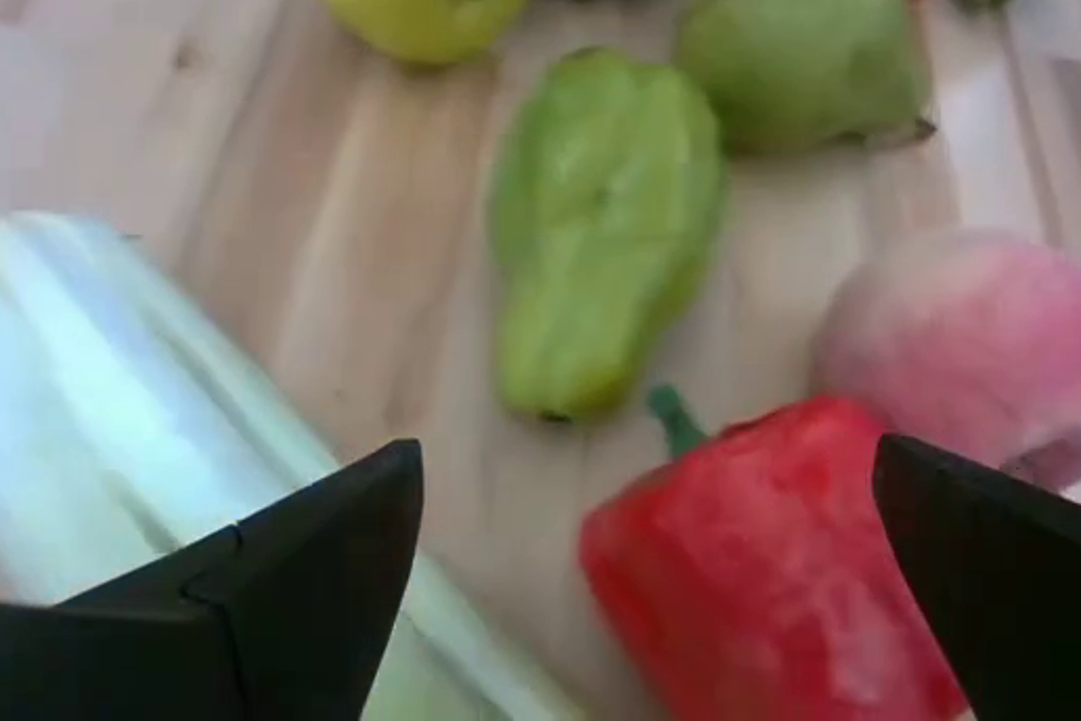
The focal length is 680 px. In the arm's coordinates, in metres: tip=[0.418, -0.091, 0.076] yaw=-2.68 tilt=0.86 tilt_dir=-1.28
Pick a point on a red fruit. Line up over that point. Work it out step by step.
Red fruit: at (736, 554)
Going straight down, the gripper lands at: (602, 524)
Gap right in the picture ≈ 0.021 m
Gap up in the picture ≈ -0.009 m
Picture right, in the arm's axes = (cos(yaw), sin(yaw)) = (cos(-2.68), sin(-2.68)) = (-0.895, -0.445)
Picture up, in the arm's axes = (-sin(yaw), cos(yaw)) = (0.445, -0.895)
Move = gap right * picture right + gap up * picture up = 0.021 * (-0.895, -0.445) + (-0.009) * (0.445, -0.895) = (-0.023, -0.001) m
Target = tip + move = (0.418, -0.091) + (-0.023, -0.001) = (0.395, -0.092) m
Distance to move = sqrt((-0.023)^2 + (-0.001)^2) = 0.023 m
Lined up before moving (within 0.02 m)? 0.023 >= 0.02, so no
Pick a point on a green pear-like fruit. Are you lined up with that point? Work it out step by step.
Green pear-like fruit: at (606, 208)
Going straight down, the gripper lands at: (602, 524)
Gap right in the picture ≈ 0.000 m
Gap up in the picture ≈ 0.077 m
Picture right, in the arm's axes = (cos(yaw), sin(yaw)) = (cos(-2.68), sin(-2.68)) = (-0.895, -0.445)
Picture up, in the arm's axes = (-sin(yaw), cos(yaw)) = (0.445, -0.895)
Move = gap right * picture right + gap up * picture up = 0.000 * (-0.895, -0.445) + 0.077 * (0.445, -0.895) = (0.034, -0.069) m
Target = tip + move = (0.418, -0.091) + (0.034, -0.069) = (0.452, -0.160) m
Distance to move = sqrt(0.034^2 + (-0.069)^2) = 0.077 m
Lined up (within 0.02 m)? 0.077 >= 0.02, so no
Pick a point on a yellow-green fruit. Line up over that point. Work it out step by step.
Yellow-green fruit: at (428, 11)
Going straight down, the gripper lands at: (602, 524)
Gap right in the picture ≈ -0.051 m
Gap up in the picture ≈ 0.151 m
Picture right, in the arm's axes = (cos(yaw), sin(yaw)) = (cos(-2.68), sin(-2.68)) = (-0.895, -0.445)
Picture up, in the arm's axes = (-sin(yaw), cos(yaw)) = (0.445, -0.895)
Move = gap right * picture right + gap up * picture up = -0.051 * (-0.895, -0.445) + 0.151 * (0.445, -0.895) = (0.113, -0.112) m
Target = tip + move = (0.418, -0.091) + (0.113, -0.112) = (0.531, -0.203) m
Distance to move = sqrt(0.113^2 + (-0.112)^2) = 0.159 m
Lined up before moving (within 0.02 m)? 0.159 >= 0.02, so no
